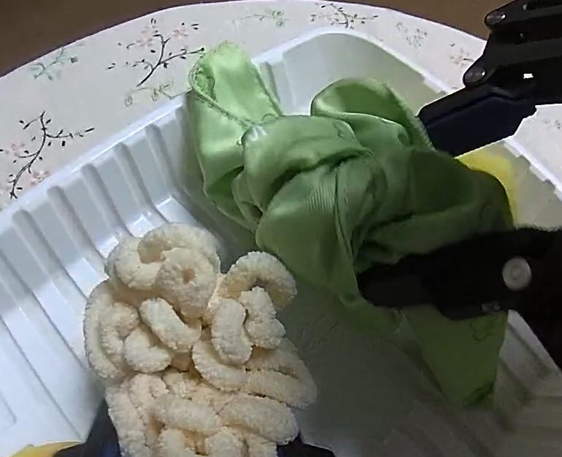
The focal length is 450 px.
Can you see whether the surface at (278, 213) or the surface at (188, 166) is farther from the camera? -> the surface at (188, 166)
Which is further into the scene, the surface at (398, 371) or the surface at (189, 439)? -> the surface at (398, 371)
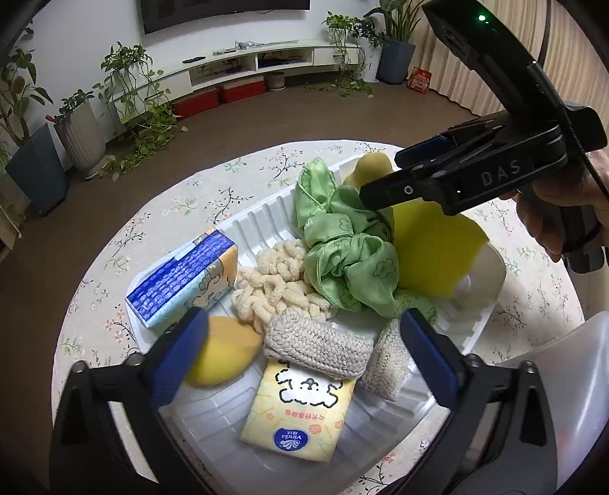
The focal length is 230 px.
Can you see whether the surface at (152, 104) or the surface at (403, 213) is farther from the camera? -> the surface at (152, 104)
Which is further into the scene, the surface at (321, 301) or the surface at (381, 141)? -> the surface at (381, 141)
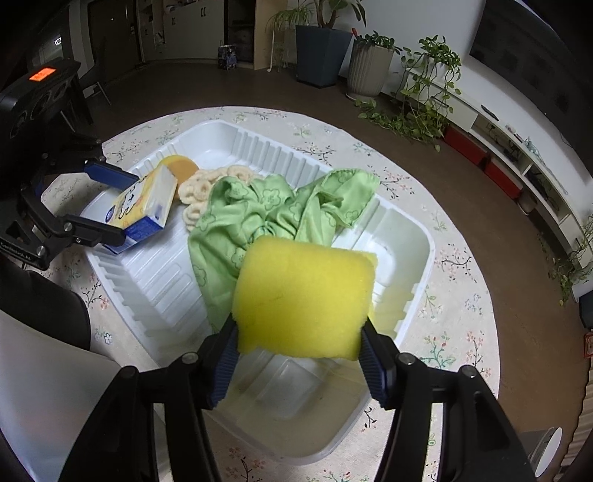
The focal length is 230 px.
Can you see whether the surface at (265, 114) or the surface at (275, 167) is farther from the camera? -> the surface at (265, 114)
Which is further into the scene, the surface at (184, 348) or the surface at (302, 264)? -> the surface at (184, 348)
